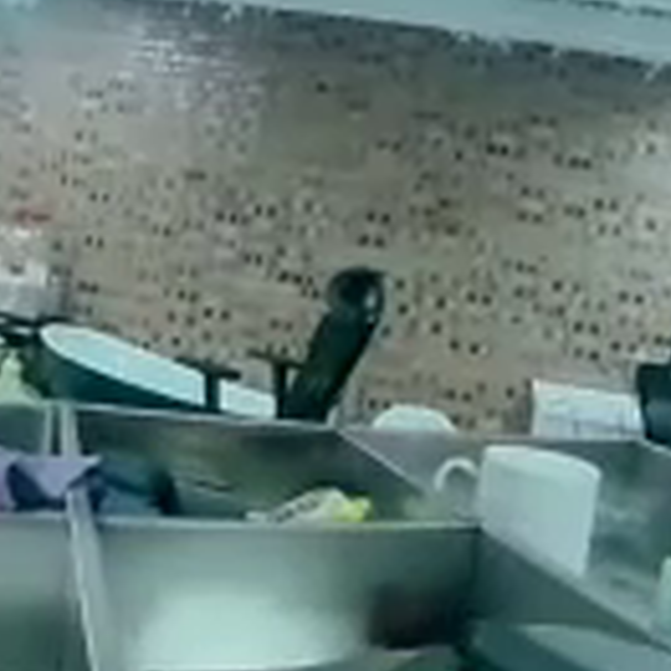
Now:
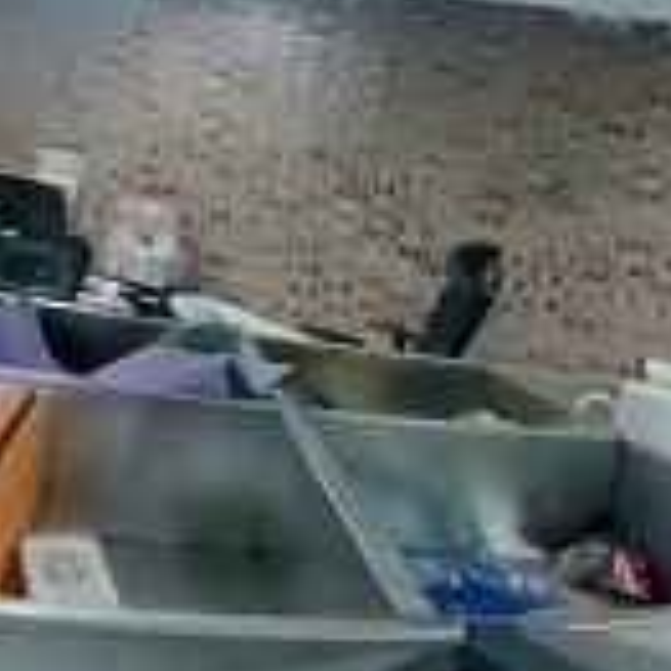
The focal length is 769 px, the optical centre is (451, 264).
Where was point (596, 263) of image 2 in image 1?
[481, 285]
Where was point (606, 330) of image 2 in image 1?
[492, 352]
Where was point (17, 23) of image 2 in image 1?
out of view
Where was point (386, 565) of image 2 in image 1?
out of view
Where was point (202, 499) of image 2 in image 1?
out of view
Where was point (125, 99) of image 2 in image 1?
out of view
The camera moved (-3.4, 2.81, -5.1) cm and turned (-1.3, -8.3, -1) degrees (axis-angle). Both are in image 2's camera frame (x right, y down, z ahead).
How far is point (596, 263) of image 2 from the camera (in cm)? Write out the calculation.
Match in image 1: (481, 285)
Lens distortion: small
Corrected for the turn = (481, 285) rotated by (1.3, 8.3, 1) degrees = (594, 269)
Disparity in y = 269 - 263 = 6 px, too small to triangulate
Depth ≈ 357.5 cm
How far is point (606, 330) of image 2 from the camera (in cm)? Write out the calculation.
Match in image 1: (492, 352)
Lens distortion: small
Corrected for the turn = (492, 352) rotated by (1.3, 8.3, 1) degrees = (604, 337)
Disparity in y = 337 - 330 = 7 px, too small to triangulate
Depth ≈ 355.6 cm
